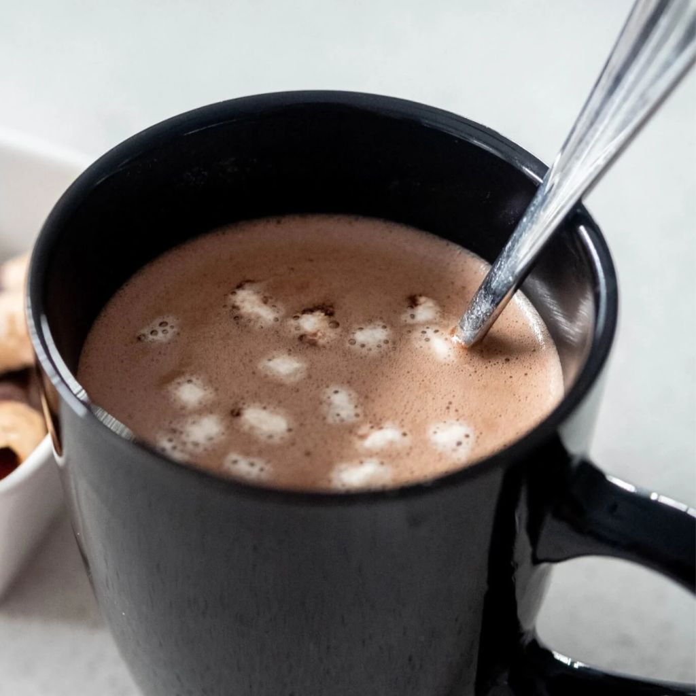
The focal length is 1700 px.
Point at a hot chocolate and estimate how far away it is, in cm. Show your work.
Pixel: (318, 357)
Edges: (85, 344), (561, 375)
Apparent span = sqrt((561 - 85)^2 + (375 - 344)^2) = 477 px
True span: about 7.5 cm
Distance = focal length * true span / apparent span = 1700 * 7.5 / 477 = 26.7 cm
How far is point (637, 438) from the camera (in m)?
0.334
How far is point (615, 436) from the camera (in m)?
0.334
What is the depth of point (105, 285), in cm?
27.3
